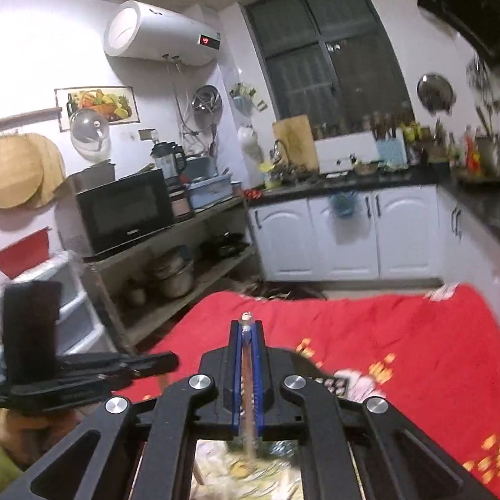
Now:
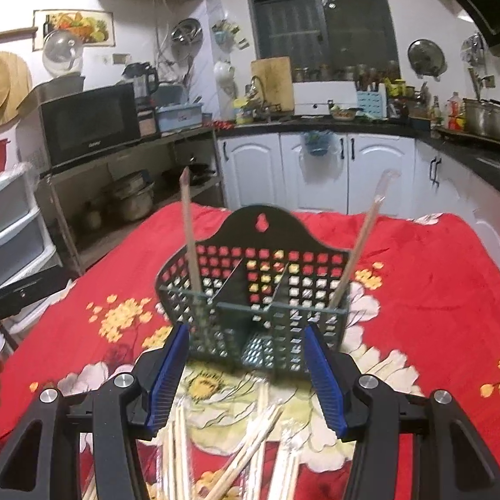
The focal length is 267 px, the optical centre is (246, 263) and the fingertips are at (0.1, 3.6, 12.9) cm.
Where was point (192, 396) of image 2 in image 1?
[233, 476]
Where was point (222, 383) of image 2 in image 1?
[255, 467]
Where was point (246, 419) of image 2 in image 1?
[271, 492]
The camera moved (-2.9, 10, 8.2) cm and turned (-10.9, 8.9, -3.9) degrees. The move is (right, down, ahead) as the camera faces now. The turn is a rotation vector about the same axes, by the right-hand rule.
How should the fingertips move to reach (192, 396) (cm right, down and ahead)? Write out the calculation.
In image 1: (233, 476)
Lens distortion: too large to triangulate
Depth by eye ≈ 25.2 cm
Right of the camera ≈ -5.7 cm
Down from the camera ≈ 14.0 cm
From the fingertips = (right, down, depth) − fingertips = (-5.7, 14.0, 25.2) − (0.1, 3.6, 12.9) = (-5.8, 10.4, 12.3) cm
Between the fingers? no
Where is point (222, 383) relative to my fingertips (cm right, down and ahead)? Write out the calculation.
In image 1: (255, 467)
Lens distortion: too large to triangulate
Depth by eye ≈ 26.3 cm
Right of the camera ≈ -2.6 cm
Down from the camera ≈ 12.8 cm
From the fingertips = (right, down, depth) − fingertips = (-2.6, 12.8, 26.3) − (0.1, 3.6, 12.9) = (-2.7, 9.2, 13.4) cm
Between the fingers? no
